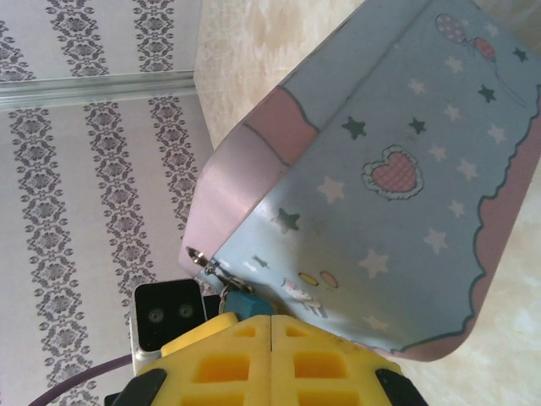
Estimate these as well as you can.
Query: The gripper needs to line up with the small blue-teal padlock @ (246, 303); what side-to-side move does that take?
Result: 0.010 m to the left
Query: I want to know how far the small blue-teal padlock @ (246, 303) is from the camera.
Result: 0.123 m
